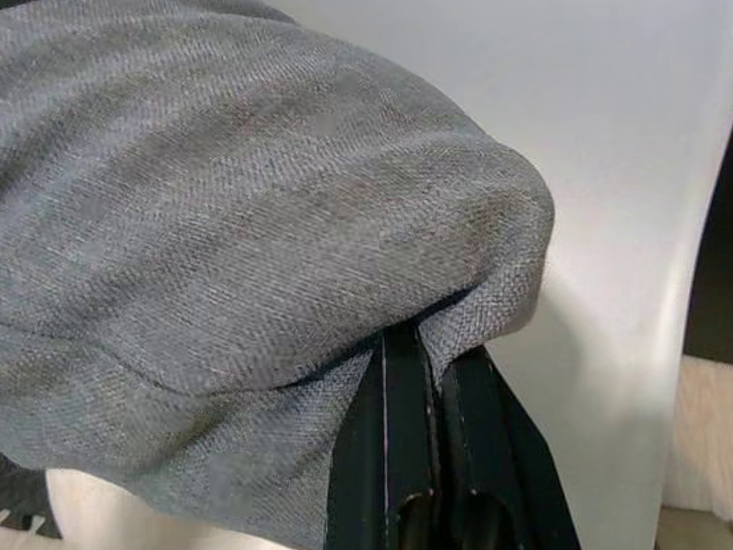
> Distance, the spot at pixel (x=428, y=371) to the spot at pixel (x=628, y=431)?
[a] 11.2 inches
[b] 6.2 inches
a
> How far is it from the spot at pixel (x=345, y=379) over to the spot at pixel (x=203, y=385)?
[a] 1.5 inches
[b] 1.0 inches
b
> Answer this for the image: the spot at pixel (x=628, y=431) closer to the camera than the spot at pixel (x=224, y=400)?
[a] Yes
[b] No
b
